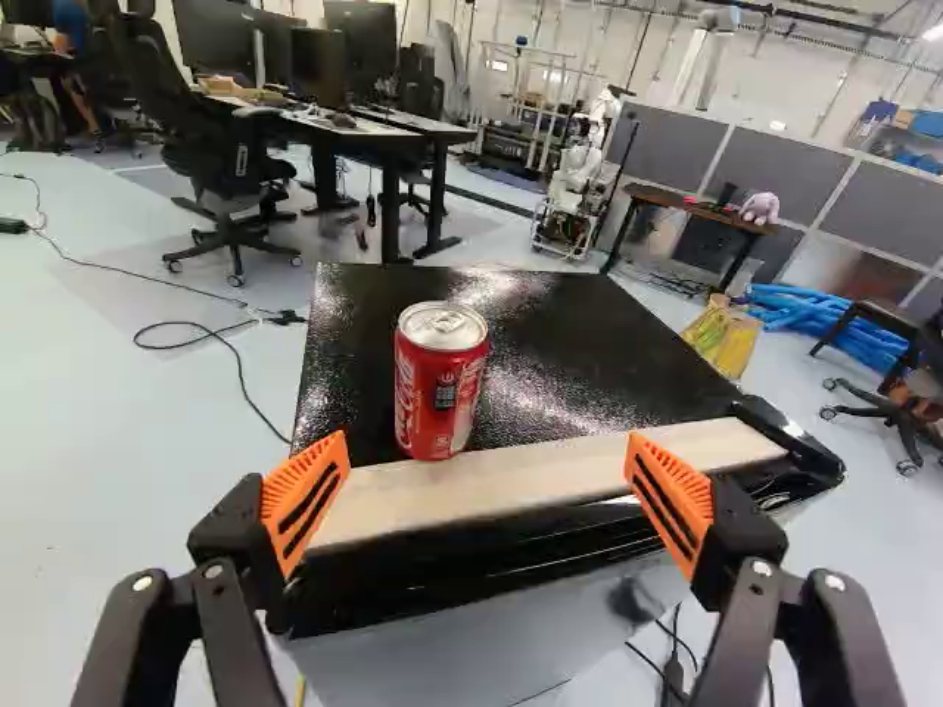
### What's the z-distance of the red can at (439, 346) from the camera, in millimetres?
201

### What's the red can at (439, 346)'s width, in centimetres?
5.4

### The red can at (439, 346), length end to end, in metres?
0.112

